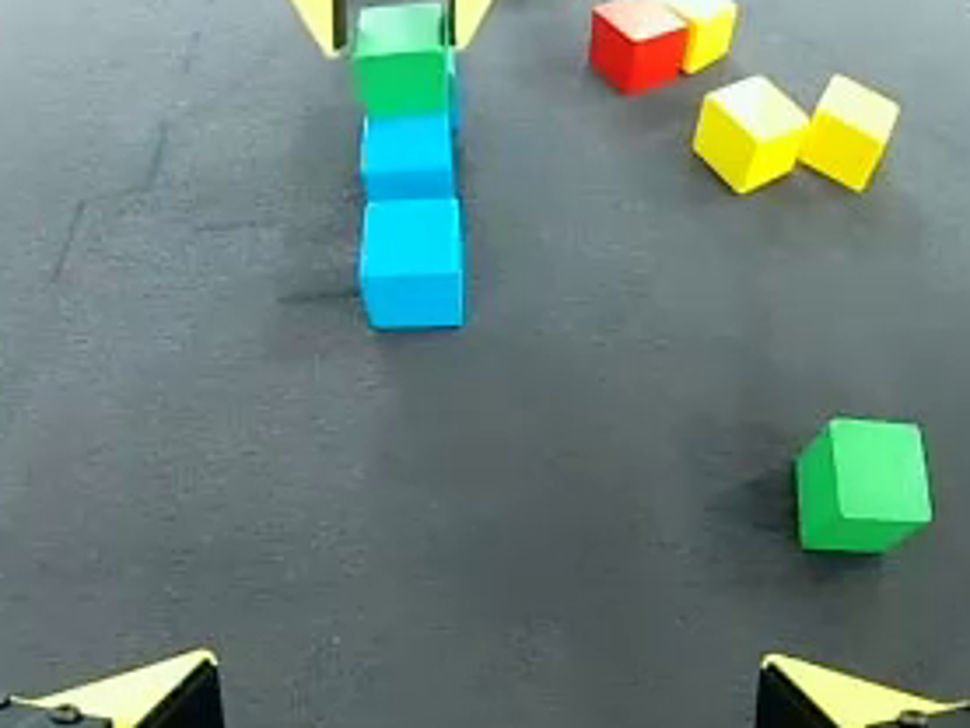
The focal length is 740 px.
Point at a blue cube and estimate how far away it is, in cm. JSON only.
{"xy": [407, 243], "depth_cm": 22.4}
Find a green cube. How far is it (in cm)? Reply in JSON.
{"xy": [400, 50], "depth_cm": 22.3}
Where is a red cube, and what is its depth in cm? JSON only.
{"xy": [635, 33], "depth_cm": 27.2}
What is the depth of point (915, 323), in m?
0.240
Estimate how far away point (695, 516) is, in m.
0.211
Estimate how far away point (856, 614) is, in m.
0.195
